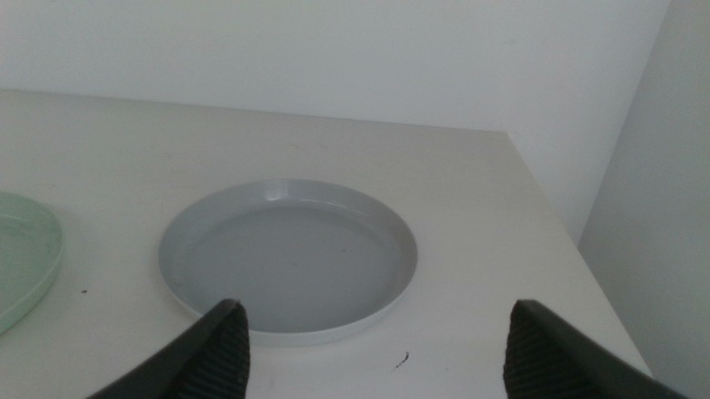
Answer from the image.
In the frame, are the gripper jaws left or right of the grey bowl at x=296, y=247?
right
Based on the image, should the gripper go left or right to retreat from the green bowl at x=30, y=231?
right
